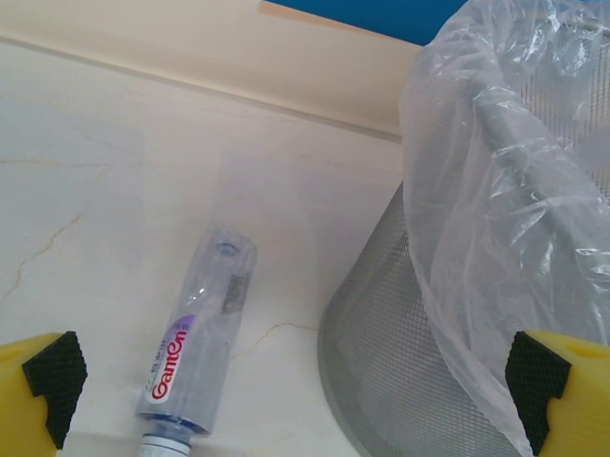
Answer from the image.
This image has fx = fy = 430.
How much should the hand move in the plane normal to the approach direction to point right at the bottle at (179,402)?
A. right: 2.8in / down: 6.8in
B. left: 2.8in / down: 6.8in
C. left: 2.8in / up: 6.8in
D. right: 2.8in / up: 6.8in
B

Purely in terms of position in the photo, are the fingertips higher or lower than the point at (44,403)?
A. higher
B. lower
A

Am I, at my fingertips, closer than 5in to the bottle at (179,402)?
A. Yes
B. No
B

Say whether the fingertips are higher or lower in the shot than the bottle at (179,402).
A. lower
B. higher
B

